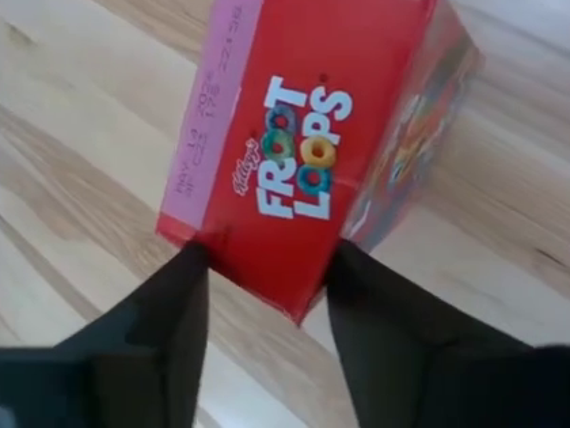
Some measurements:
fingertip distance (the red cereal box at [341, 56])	2 inches
